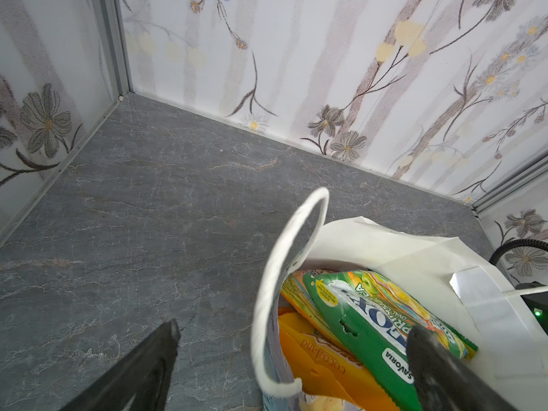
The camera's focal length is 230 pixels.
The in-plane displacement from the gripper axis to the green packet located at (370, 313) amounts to 3 inches right and 3 inches down.
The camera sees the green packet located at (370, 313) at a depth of 8 inches.
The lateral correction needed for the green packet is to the right.
